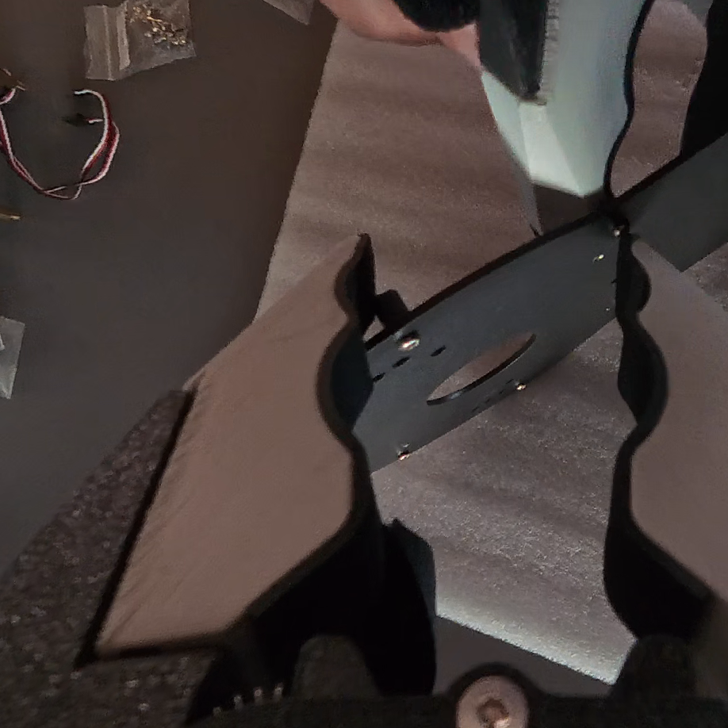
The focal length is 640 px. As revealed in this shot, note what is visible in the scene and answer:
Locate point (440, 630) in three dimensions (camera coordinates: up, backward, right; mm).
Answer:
(-113, -287, 37)

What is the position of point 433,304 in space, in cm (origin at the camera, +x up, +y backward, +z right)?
(1.2, -12.7, 1.5)

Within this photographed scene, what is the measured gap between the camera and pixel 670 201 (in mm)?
139

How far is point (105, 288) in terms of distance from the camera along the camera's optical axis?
14.18 inches

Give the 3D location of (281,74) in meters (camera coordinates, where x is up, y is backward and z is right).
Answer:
(0.145, -0.319, -0.037)

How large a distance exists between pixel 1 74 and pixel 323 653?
40.6 centimetres

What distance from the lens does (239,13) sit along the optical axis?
329 mm

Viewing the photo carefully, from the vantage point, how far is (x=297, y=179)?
0.312 m

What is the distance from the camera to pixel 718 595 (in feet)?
0.199

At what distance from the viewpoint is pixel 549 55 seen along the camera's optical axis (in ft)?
0.301

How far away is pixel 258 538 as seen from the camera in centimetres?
7.6

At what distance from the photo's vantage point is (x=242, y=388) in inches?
3.83

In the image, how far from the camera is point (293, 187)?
0.313 meters
